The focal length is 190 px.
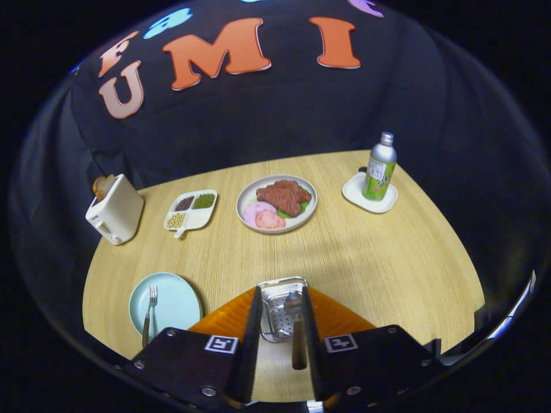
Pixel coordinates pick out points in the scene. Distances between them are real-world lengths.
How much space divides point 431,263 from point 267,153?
70.0 cm

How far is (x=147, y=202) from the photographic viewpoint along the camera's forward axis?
657 millimetres

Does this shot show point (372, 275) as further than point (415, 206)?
No

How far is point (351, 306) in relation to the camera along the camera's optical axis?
0.888ft

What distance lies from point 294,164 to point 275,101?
27.2 centimetres

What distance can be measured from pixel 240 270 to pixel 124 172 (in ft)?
3.247

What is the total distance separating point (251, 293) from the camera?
129 mm

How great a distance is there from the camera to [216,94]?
522 millimetres

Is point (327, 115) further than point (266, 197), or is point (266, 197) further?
point (327, 115)

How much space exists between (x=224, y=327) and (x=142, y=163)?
101.4cm

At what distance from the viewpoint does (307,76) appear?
0.470m

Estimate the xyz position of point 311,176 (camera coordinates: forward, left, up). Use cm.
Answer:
(58.7, -11.6, 11.1)

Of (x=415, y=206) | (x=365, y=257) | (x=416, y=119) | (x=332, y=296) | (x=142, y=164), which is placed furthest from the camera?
(x=142, y=164)

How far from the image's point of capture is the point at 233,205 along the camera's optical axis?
536 millimetres

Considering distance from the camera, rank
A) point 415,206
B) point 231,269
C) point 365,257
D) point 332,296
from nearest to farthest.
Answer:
point 332,296
point 365,257
point 231,269
point 415,206

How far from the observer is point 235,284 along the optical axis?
34.3 cm

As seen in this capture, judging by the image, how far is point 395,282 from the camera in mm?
281

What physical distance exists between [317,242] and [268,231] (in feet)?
0.360

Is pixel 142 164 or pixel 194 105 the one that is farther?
pixel 142 164

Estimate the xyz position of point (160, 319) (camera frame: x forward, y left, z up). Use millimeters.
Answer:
(277, 256, -277)

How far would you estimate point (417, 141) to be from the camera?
0.606 m

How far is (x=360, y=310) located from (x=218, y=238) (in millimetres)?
367

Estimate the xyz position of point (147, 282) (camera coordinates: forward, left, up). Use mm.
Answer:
(332, 305, -201)
